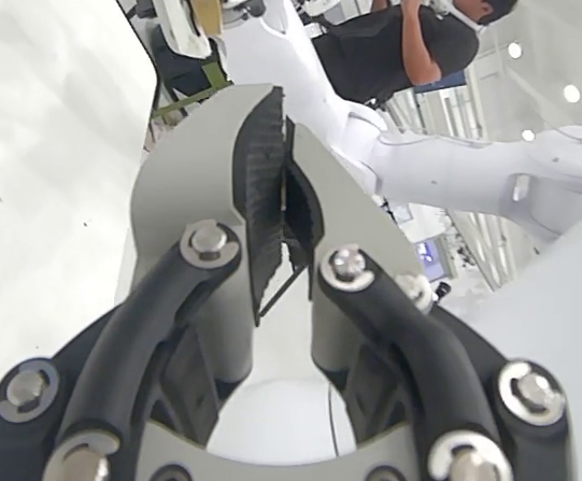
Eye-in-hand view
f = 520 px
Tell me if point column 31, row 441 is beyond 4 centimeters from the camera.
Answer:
yes
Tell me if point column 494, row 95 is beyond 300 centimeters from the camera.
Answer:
yes
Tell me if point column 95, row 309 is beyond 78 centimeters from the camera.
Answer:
no
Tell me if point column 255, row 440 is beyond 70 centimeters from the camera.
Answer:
no
